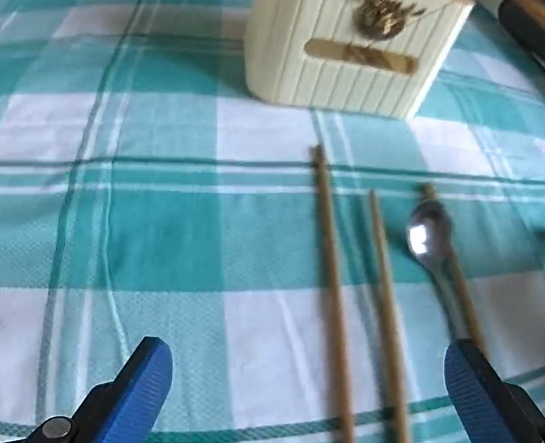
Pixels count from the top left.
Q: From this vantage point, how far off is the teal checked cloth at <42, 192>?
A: 23.8 cm.
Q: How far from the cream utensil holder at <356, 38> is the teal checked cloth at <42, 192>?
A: 24.4 cm.
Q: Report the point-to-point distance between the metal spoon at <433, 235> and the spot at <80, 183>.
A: 23.4 cm.
